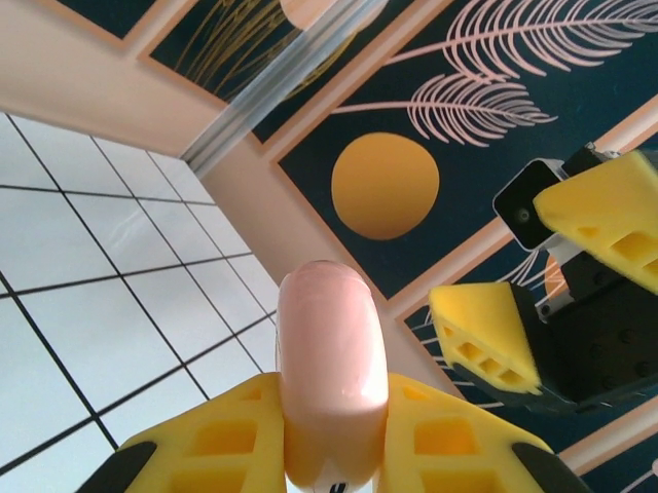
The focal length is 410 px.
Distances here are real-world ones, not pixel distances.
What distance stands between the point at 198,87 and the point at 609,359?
0.605m

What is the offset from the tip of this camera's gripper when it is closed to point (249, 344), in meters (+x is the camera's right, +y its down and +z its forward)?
(-0.091, 0.076, 0.373)

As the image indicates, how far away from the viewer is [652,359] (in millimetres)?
165

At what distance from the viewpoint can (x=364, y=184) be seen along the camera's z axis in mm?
685

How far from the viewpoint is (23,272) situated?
0.290 m

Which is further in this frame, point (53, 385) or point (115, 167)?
point (115, 167)

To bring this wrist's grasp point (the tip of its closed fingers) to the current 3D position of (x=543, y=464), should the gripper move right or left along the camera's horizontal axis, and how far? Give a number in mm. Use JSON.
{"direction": "right", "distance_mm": 32}

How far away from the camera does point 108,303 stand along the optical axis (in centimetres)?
33.6

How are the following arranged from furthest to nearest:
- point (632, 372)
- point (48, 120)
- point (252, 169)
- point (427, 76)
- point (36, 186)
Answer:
point (252, 169)
point (427, 76)
point (48, 120)
point (36, 186)
point (632, 372)

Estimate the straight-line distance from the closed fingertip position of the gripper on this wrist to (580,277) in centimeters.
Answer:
17.1

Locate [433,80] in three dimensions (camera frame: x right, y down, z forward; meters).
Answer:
(0.170, -0.270, 0.648)

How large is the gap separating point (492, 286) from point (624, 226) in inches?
3.48

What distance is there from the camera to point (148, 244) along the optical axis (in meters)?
0.437

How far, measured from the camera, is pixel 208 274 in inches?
19.59

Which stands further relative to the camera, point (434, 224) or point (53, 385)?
point (434, 224)

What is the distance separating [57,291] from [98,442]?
0.119 m

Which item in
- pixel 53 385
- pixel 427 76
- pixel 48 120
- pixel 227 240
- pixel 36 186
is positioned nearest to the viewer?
pixel 53 385

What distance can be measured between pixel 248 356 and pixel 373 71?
49.7 centimetres

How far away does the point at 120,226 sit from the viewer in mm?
419

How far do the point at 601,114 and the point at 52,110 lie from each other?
0.728 m

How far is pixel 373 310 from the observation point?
0.273 feet

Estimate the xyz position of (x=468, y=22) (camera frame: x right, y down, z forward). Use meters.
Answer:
(0.221, -0.354, 0.629)

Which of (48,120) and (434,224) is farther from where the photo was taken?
(434,224)

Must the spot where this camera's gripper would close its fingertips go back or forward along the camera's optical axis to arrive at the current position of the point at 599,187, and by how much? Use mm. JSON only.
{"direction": "forward", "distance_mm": 43}

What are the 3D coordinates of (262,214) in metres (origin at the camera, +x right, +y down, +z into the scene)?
(-0.115, -0.062, 0.727)

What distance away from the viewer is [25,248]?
30.5cm

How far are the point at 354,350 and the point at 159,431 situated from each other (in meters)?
0.037
